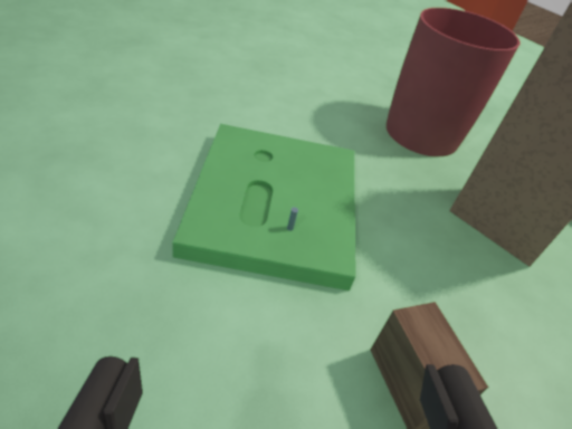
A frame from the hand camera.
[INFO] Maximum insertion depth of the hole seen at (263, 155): 4 mm
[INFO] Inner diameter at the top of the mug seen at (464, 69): 80 mm
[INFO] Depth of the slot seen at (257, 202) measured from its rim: 5 mm
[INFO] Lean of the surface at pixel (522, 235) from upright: 0 degrees
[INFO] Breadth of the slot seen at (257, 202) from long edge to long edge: 19 mm
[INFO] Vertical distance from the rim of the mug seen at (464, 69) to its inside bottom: 104 mm
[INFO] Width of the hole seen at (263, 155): 15 mm
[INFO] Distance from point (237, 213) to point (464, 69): 215 mm
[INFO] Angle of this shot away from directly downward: 47 degrees
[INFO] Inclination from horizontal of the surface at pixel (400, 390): 90 degrees
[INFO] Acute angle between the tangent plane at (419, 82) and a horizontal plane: 89 degrees
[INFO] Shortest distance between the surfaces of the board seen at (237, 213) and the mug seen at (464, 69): 65 mm
